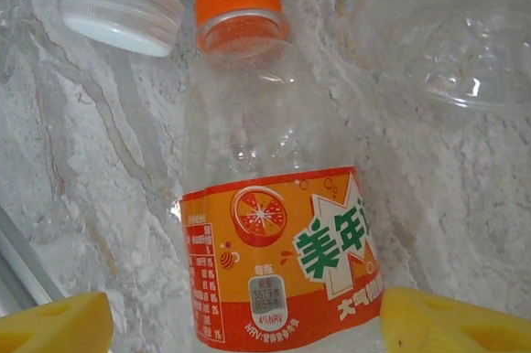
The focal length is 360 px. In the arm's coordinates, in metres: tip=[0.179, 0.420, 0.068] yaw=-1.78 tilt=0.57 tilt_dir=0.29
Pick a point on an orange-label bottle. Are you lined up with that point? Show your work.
Orange-label bottle: at (287, 276)
Spot straight below the gripper: (246, 307)
Offset right in the image ≈ 0.012 m
Offset up in the image ≈ 0.010 m
Image right, in the arm's axes = (cos(yaw), sin(yaw)) = (cos(-1.78), sin(-1.78)) = (-0.208, -0.978)
Image up, in the arm's axes = (-sin(yaw), cos(yaw)) = (0.978, -0.208)
Move = offset right × image right + offset up × image up = 0.012 × (-0.208, -0.978) + 0.010 × (0.978, -0.208) = (0.007, -0.014) m
Goal = tip + move = (0.179, 0.420) + (0.007, -0.014) = (0.186, 0.406) m
Length of the move = √(0.007² + (-0.014)²) = 0.016 m
Lined up (within 0.02 m)? 0.016 < 0.02, so yes
